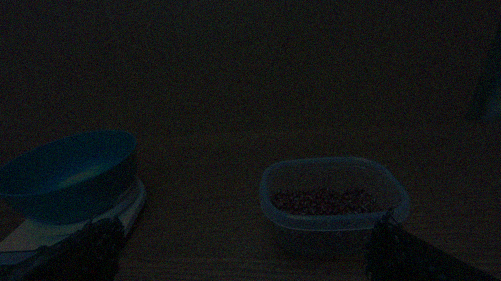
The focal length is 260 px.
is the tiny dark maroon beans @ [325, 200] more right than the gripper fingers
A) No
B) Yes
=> B
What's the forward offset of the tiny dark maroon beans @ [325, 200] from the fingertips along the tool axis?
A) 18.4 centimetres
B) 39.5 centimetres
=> A
